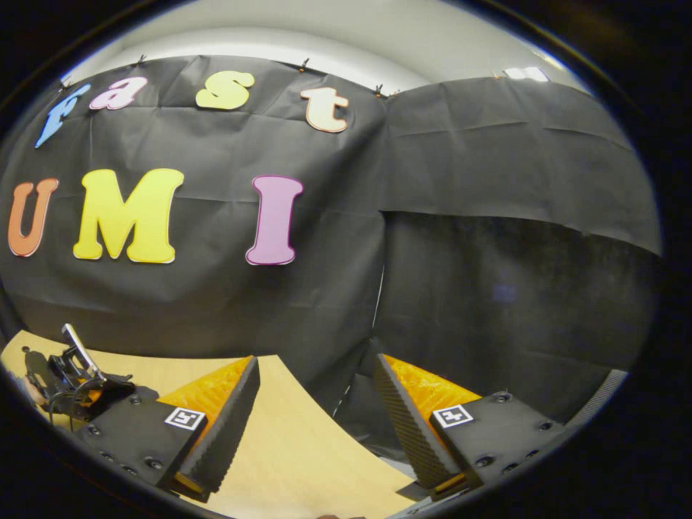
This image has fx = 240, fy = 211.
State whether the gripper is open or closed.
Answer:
The gripper is open.
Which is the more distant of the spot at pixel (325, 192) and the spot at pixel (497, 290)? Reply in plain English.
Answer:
Of the spot at pixel (325, 192) and the spot at pixel (497, 290), the one with the larger depth is the spot at pixel (325, 192).
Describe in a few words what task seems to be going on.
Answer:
Unclear; open gripper over a table
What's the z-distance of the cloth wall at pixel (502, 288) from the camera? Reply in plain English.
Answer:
The range from the camera to the cloth wall at pixel (502, 288) is 838 mm.
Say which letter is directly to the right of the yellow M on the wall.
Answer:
The purple letter I is to the right of the yellow M.
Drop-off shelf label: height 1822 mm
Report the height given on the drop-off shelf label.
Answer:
The drop-off shelf label gives a height of 1822 mm.
